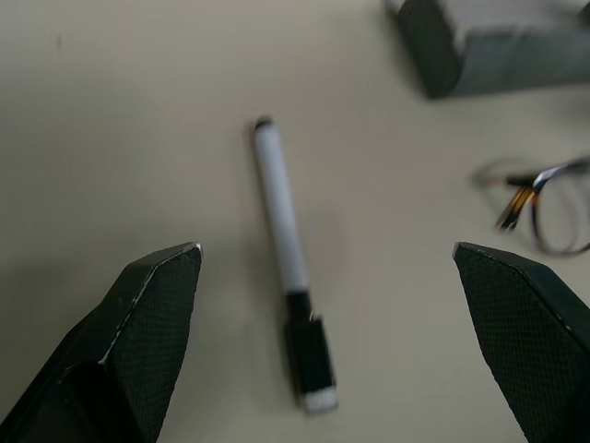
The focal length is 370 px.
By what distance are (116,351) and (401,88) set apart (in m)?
0.174

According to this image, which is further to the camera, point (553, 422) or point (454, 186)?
point (454, 186)

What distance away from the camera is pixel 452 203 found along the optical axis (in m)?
0.168

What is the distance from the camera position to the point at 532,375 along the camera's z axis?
6.9cm

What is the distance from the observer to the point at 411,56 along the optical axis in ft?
0.633

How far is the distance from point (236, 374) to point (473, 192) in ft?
0.442

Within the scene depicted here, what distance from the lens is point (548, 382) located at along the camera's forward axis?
0.065m

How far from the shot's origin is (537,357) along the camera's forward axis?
0.067m

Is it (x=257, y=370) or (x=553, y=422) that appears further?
(x=257, y=370)

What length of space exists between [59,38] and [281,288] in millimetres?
128

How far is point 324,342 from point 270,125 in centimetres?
8.8

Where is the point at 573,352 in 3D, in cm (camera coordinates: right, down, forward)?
(4.6, 2.1, 5.9)

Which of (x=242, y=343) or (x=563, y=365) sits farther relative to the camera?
(x=242, y=343)

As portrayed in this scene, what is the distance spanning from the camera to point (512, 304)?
0.247 feet

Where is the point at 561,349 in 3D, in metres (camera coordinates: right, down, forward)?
(0.045, 0.022, 0.061)

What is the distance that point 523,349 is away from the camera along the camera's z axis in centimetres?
7.2

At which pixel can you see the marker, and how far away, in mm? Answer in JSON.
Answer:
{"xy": [287, 268], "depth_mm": 135}

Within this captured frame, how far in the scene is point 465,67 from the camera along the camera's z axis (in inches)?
6.92
